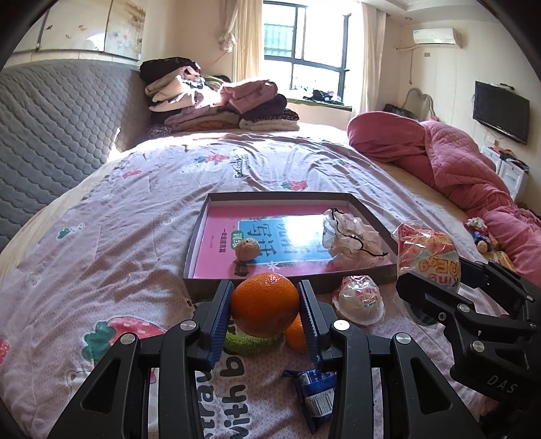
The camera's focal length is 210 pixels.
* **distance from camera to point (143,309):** 20.5 cm
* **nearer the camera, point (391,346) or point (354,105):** point (391,346)
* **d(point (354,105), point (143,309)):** 327.3 cm
